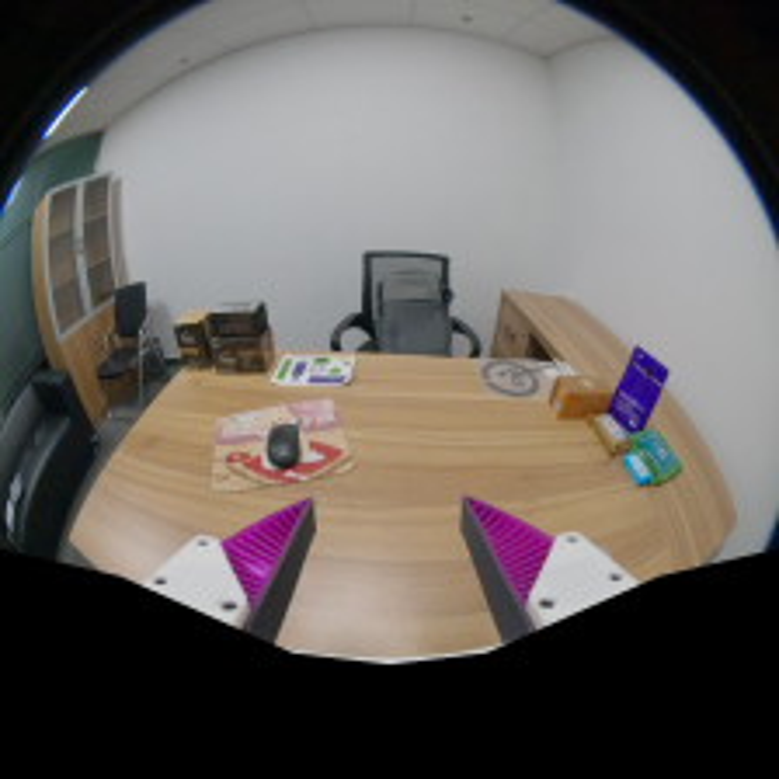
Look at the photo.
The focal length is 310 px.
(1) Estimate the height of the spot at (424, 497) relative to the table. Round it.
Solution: 0.00 m.
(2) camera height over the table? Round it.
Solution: 0.40 m.
